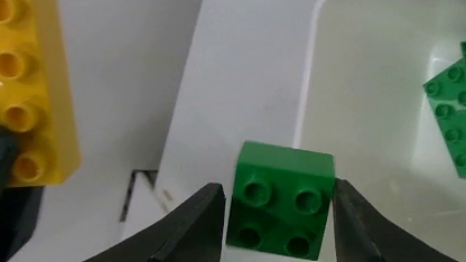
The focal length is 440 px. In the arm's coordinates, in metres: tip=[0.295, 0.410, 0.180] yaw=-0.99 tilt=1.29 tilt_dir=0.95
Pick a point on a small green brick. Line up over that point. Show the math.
Small green brick: at (281, 198)
Going straight down, the gripper lands at: (277, 191)
Offset right in the picture ≈ 0.006 m
Offset up in the picture ≈ -0.003 m
Picture right, in the arm's axes = (cos(yaw), sin(yaw)) = (cos(-0.99), sin(-0.99)) = (0.549, -0.836)
Picture up, in the arm's axes = (-sin(yaw), cos(yaw)) = (0.836, 0.549)
Move = offset right * picture right + offset up * picture up = 0.006 * (0.549, -0.836) + (-0.003) * (0.836, 0.549) = (0.001, -0.007) m
Target = tip + move = (0.295, 0.410) + (0.001, -0.007) = (0.296, 0.403) m
Length of the move = sqrt(0.001^2 + (-0.007)^2) = 0.007 m
Lined up before moving (within 0.02 m)? 0.007 < 0.02, so yes
